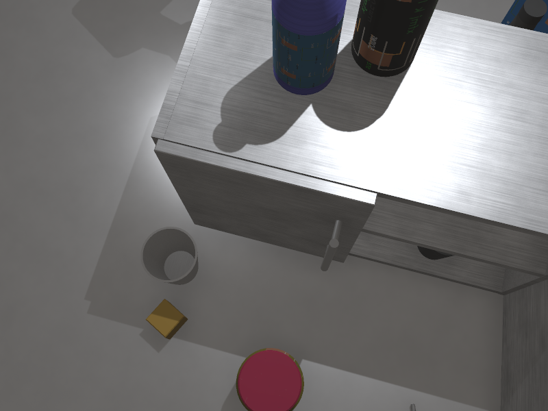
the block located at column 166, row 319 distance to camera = 32 inches.
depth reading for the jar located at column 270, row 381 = 28 inches.
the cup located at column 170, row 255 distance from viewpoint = 34 inches.
